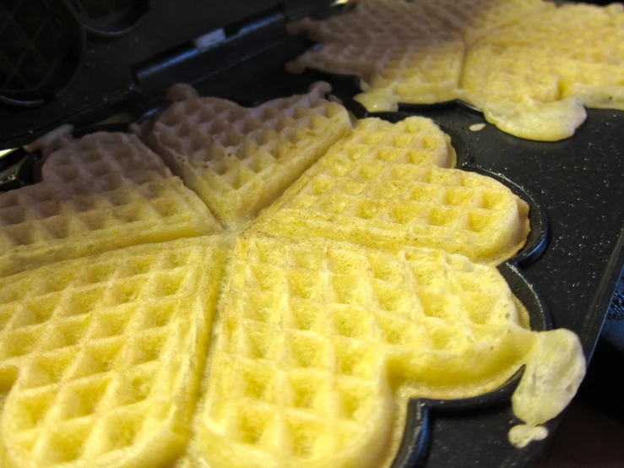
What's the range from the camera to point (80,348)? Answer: approximately 22.3cm
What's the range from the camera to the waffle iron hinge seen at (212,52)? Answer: approximately 33.4cm
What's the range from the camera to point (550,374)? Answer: approximately 20.8cm
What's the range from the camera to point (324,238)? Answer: approximately 24.9cm
